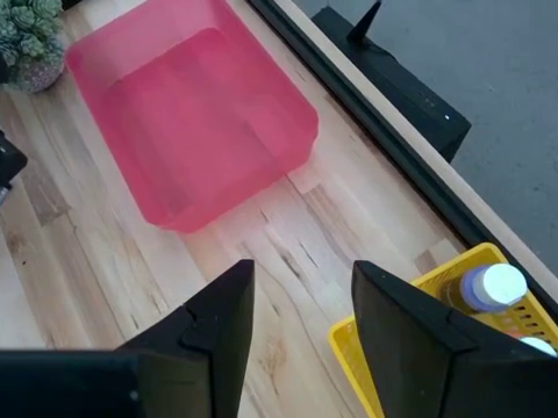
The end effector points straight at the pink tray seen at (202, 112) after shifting 9cm left and 1cm up.
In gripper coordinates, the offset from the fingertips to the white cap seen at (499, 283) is 14cm right, 8cm down and 12cm forward.
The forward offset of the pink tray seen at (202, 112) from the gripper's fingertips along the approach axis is 37cm.
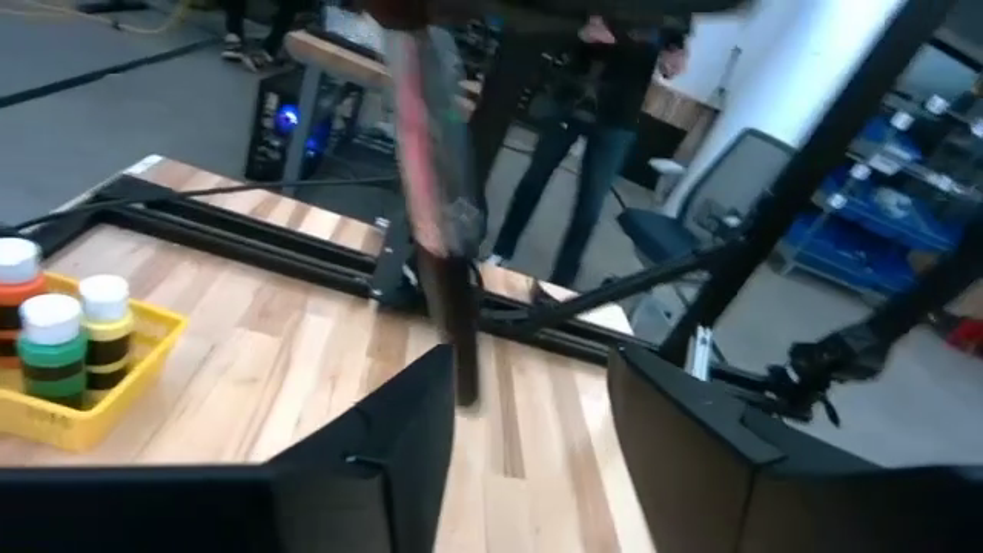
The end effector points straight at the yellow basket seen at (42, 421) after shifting 31cm left and 14cm down.
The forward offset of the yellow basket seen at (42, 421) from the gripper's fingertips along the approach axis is 17cm.
